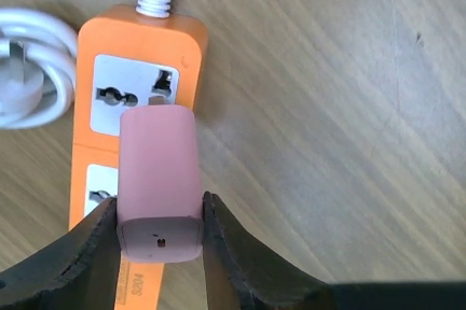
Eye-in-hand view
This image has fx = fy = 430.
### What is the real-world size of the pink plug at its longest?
From one end to the other, the pink plug is roughly 55 mm.

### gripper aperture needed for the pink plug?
A grasp on the pink plug requires a jaw opening of about 26 mm.

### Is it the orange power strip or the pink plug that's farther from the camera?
Between the orange power strip and the pink plug, the one lying at greater depth is the orange power strip.

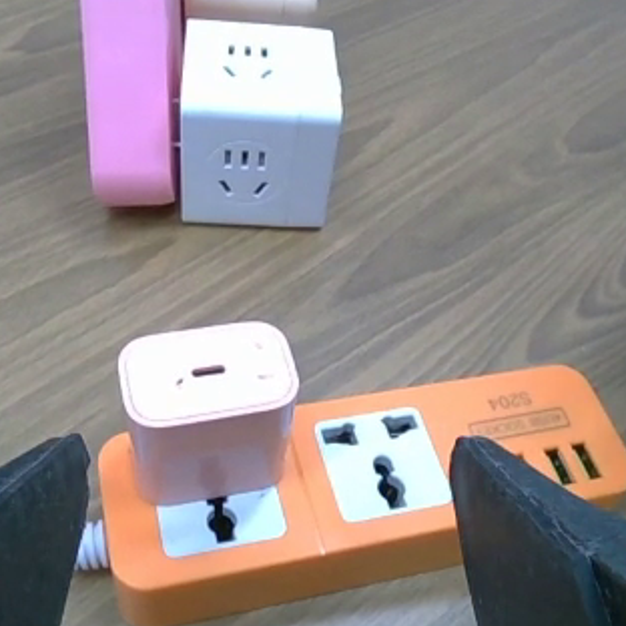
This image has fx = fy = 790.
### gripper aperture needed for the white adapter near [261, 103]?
A grasp on the white adapter near [261, 103] requires a jaw opening of about 57 mm.

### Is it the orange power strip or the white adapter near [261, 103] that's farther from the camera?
Between the orange power strip and the white adapter near [261, 103], the one lying at greater depth is the white adapter.

